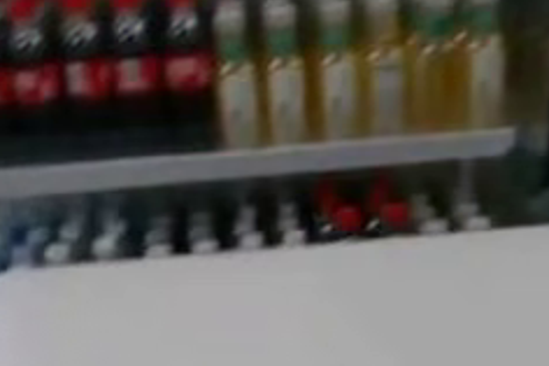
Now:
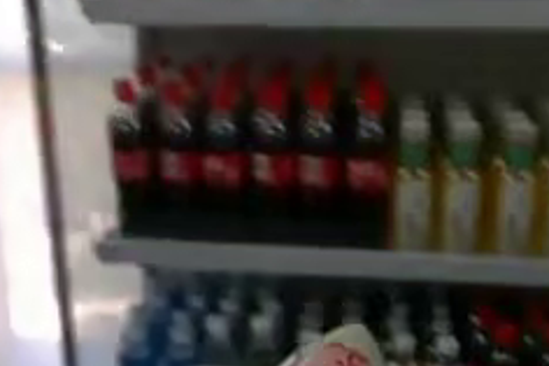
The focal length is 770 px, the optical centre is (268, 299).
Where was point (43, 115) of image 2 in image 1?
out of view
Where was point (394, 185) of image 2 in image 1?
[216, 81]
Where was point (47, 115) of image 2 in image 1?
out of view
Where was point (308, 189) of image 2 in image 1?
[128, 96]
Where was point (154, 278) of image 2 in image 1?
out of view
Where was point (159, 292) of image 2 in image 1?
out of view
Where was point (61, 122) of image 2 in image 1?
out of view
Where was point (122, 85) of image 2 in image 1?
out of view
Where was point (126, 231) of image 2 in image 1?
out of view
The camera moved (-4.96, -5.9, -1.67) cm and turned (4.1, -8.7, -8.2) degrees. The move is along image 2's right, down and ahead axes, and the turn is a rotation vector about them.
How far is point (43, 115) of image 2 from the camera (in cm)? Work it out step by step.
In image 1: out of view, so can't triangulate
Depth by eye ≈ 104.8 cm
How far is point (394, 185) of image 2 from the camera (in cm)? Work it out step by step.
In image 1: (216, 81)
Lens distortion: small
Corrected for the turn = (216, 81) rotated by (-4.1, 8.7, 8.2) degrees = (360, 142)
Parallax in y = 142 − 185 = -43 px
Pixels from centre = 142 − 299 = -157 px
Depth = (focal length × move down − pixels from centre × move ahead) ÷ parallax = (770 × (-5.9) − (-157) × (-1.67)) ÷ (-43) = (-4543 − 262.19) ÷ (-43) = -4805.19 ÷ (-43) = 111.7 cm
